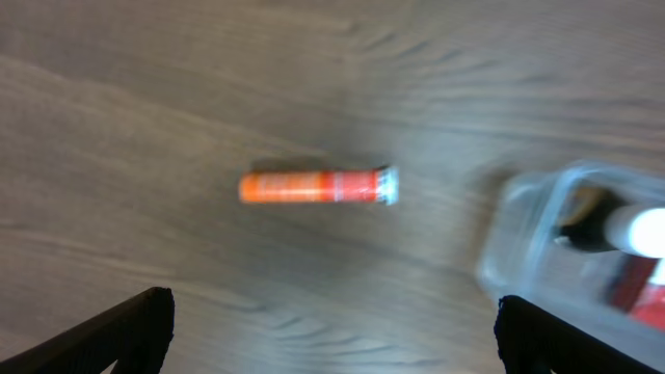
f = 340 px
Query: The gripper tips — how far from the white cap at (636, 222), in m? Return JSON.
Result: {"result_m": 0.203}
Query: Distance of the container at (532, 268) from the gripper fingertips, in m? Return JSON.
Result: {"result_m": 0.287}
